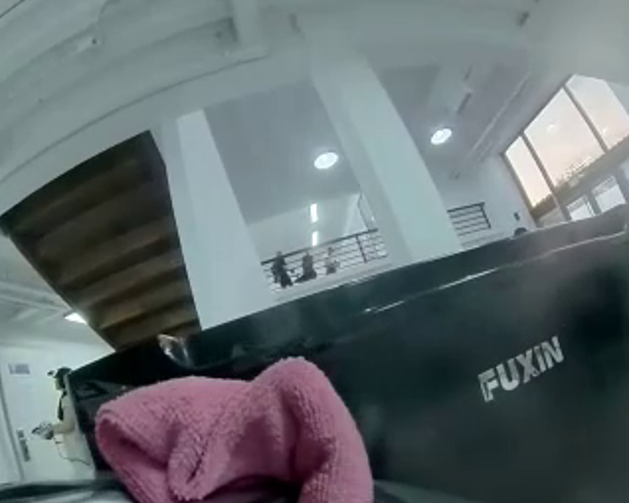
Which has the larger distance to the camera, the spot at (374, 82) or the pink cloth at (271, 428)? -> The spot at (374, 82).
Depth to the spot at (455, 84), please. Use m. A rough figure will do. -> Approx. 5.20 m.
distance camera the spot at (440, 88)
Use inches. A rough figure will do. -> Approx. 213 in.
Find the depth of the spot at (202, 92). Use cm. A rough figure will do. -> Approx. 154 cm.
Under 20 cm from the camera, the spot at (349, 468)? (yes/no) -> Yes.
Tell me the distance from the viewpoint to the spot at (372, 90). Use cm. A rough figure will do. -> Approx. 135 cm.
